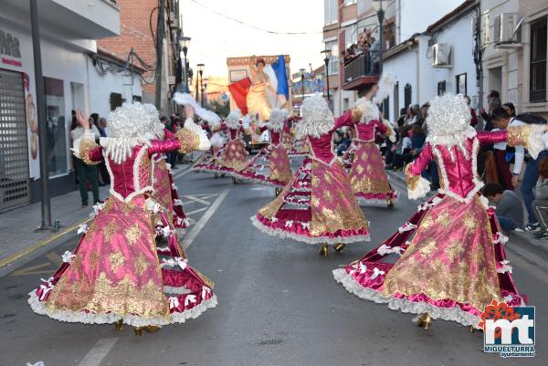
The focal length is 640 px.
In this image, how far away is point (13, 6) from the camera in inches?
507

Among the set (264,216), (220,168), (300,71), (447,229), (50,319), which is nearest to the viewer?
(447,229)

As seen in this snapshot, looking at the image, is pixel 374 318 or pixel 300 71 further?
pixel 300 71

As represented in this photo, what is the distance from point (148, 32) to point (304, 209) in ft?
99.1

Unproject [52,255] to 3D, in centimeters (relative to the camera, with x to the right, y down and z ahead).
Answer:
(-307, 100, 888)

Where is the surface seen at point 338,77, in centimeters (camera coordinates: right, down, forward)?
(503, -827, 4997)

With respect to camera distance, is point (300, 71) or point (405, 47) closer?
point (405, 47)

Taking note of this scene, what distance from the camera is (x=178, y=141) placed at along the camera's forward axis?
544 cm

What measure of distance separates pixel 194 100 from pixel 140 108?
0.52m

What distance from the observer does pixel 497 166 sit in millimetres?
11039

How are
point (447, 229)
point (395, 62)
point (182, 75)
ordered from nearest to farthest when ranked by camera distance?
point (447, 229) < point (395, 62) < point (182, 75)

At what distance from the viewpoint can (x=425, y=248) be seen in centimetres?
500

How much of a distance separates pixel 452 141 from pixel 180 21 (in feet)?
154

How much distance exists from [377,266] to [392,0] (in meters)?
26.7

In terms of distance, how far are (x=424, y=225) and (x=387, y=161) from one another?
50.6ft

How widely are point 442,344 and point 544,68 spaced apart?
1118cm

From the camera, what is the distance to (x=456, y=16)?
2036 centimetres

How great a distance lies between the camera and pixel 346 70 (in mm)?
38031

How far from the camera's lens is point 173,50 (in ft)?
143

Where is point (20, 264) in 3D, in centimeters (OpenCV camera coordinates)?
(-330, 106, 834)

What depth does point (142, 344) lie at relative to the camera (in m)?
5.06

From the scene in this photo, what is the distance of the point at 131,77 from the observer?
1025 inches
